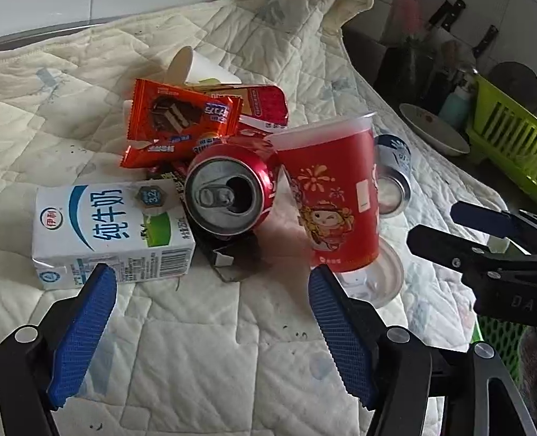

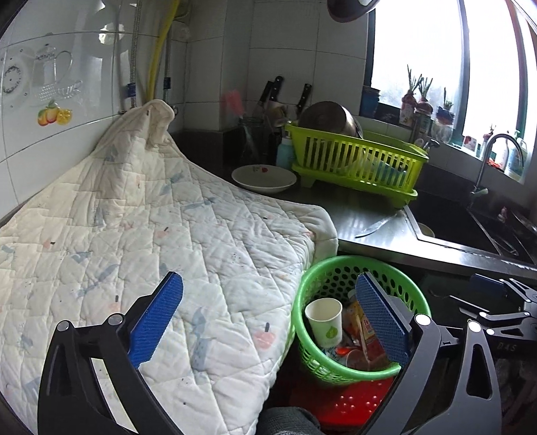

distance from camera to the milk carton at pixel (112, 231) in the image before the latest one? Around 19cm
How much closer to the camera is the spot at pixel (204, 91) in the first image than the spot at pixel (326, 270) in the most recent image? 9cm
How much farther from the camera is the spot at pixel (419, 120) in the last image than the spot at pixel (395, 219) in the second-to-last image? 31cm
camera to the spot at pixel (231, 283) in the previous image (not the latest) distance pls Around 24cm
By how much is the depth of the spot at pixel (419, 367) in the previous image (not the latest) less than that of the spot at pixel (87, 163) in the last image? 30cm
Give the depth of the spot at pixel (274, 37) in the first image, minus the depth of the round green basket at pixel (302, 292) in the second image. 9cm
